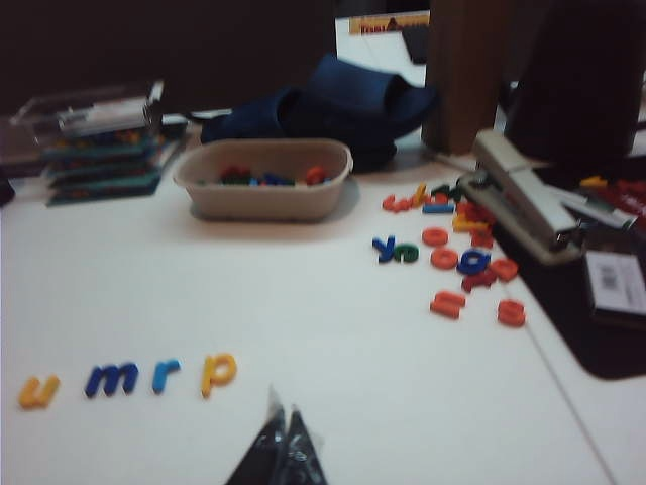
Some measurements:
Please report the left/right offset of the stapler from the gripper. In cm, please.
right: 17.0 cm
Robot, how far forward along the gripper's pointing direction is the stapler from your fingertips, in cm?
roughly 34.1 cm
